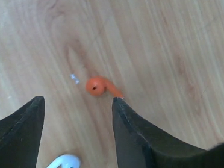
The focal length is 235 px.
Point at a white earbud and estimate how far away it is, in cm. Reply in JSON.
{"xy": [62, 165], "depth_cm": 20.0}
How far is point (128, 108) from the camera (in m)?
0.126
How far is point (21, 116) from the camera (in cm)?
10.9
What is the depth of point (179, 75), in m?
0.200
